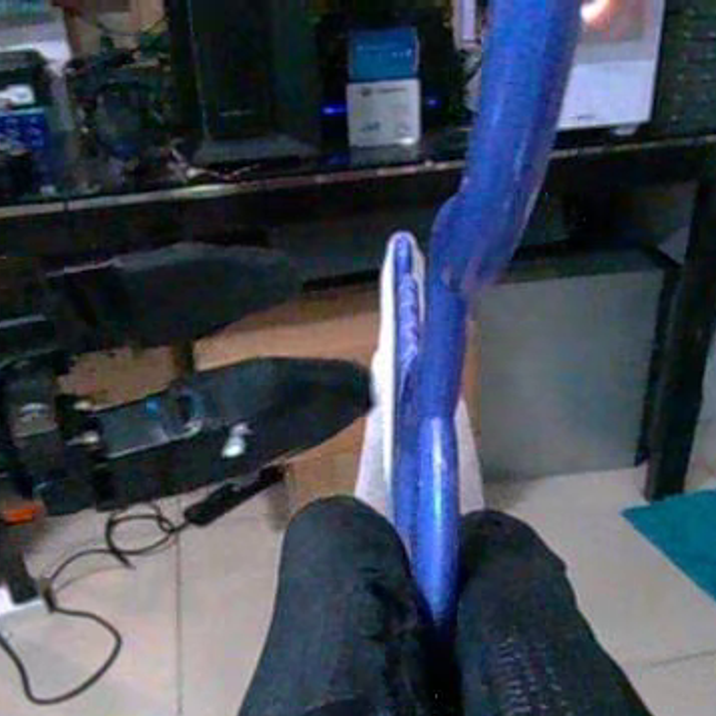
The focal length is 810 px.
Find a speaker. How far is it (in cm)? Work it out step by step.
Location: (265, 105)
Opposite edges: (176, 84), (318, 72)
Apparent span = √((318 − 176)² + (84 − 72)²) = 143 px
Actual span ≈ 18.7 cm
Distance from the camera = focal length × actual span / apparent span = 810 × 18.7 / 143 = 105.9 cm
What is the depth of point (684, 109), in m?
1.135
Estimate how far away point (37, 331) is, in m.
0.197
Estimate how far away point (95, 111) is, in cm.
125.1
